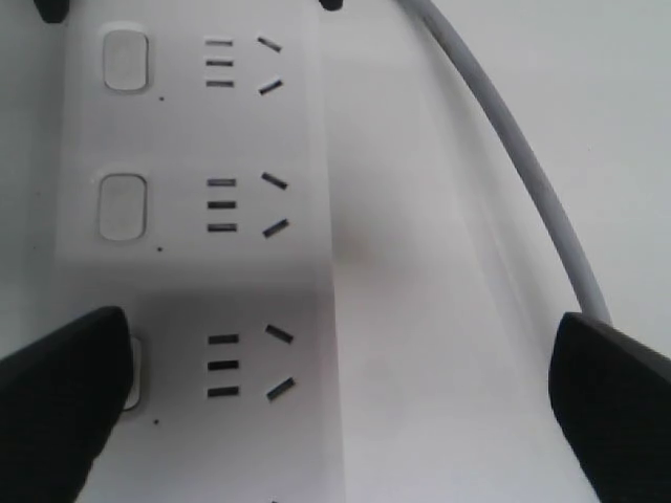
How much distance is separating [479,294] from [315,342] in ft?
0.230

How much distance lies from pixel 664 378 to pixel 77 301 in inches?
4.98

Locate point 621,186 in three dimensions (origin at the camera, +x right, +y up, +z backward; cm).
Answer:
(11.0, 1.7, -20.1)

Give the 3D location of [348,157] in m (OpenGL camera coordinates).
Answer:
(0.005, 0.025, -0.179)

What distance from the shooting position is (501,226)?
0.611 feet

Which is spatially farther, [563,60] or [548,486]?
[563,60]

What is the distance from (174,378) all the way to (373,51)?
0.427ft

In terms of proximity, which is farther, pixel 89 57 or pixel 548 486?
pixel 548 486

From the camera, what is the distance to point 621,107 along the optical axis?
0.208 metres

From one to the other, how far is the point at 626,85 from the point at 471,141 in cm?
7.5

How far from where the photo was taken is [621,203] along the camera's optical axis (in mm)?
199

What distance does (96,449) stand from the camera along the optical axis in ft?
0.355

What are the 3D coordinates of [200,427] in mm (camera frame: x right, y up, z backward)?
(-33, -48, -128)

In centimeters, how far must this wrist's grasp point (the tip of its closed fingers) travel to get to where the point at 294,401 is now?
2.1

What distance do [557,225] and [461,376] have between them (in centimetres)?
6.6

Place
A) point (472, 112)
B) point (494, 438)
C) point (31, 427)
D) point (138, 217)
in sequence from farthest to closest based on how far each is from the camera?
point (472, 112)
point (494, 438)
point (138, 217)
point (31, 427)

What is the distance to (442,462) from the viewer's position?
167mm

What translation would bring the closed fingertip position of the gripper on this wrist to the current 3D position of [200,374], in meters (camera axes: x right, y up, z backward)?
(-0.035, -0.003, -0.010)

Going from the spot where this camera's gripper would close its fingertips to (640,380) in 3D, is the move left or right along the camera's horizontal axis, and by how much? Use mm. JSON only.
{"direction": "right", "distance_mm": 51}

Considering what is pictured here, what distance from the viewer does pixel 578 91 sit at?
20.5 centimetres

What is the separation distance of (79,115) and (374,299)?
0.337 ft

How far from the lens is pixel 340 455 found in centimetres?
13.4

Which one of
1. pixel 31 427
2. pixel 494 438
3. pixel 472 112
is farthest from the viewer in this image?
pixel 472 112

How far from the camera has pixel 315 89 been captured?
0.152 m

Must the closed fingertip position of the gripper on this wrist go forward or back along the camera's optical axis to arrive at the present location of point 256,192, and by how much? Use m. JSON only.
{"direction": "forward", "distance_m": 0.022}

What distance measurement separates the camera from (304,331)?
0.138 m

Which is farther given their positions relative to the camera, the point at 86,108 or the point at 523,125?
the point at 523,125
